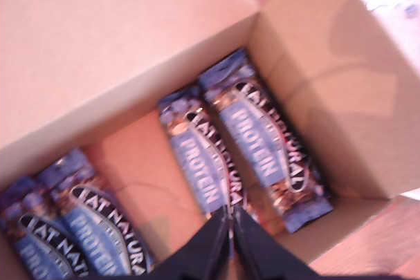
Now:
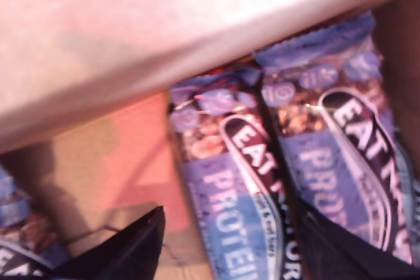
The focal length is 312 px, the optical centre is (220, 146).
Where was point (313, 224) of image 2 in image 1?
on the gripper
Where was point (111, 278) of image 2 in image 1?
on the gripper
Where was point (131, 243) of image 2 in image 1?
on the gripper
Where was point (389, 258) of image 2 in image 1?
on the gripper
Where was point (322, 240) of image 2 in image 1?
on the gripper
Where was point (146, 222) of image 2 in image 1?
on the gripper
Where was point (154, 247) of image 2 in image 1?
on the gripper
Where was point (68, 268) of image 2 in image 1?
on the gripper
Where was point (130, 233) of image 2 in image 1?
on the gripper
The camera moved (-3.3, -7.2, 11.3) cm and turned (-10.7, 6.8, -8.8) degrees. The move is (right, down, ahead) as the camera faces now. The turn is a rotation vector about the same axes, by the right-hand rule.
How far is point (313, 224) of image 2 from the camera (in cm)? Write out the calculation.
Same point in image 1: it moves with the camera, so can't triangulate
Estimated depth ≈ 11.2 cm
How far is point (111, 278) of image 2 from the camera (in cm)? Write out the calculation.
Same point in image 1: it moves with the camera, so can't triangulate
Estimated depth ≈ 8.6 cm
